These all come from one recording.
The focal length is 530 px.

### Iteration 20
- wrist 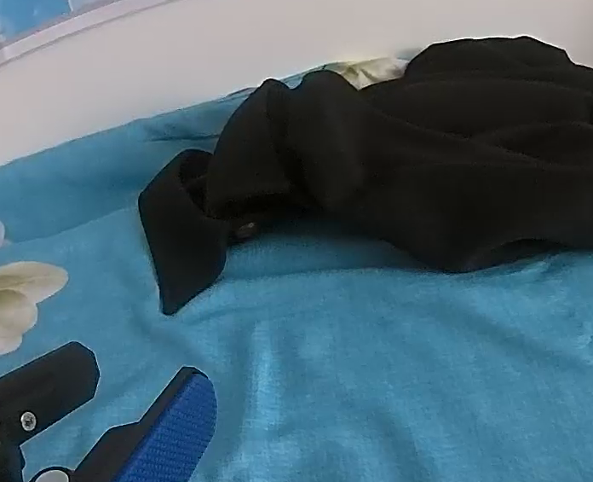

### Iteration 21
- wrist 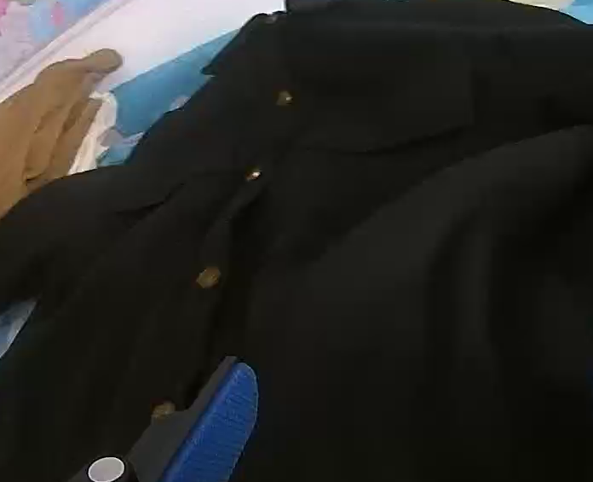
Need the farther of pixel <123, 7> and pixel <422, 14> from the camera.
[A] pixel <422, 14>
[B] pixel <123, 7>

B

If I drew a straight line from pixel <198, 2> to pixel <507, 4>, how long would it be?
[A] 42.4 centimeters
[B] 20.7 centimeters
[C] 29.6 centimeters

A

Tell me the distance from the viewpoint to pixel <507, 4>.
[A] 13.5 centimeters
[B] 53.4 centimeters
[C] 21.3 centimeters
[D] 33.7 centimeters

D

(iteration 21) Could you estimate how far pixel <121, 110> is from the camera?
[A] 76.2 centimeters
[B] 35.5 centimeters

A

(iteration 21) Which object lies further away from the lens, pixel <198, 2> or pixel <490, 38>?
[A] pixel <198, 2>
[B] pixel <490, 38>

A

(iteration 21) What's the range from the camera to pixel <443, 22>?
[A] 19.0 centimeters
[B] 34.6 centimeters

B

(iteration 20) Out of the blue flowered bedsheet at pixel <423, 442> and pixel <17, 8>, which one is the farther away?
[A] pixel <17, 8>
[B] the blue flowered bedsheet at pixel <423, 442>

A

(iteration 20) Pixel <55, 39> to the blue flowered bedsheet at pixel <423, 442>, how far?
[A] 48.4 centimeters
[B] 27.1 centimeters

A

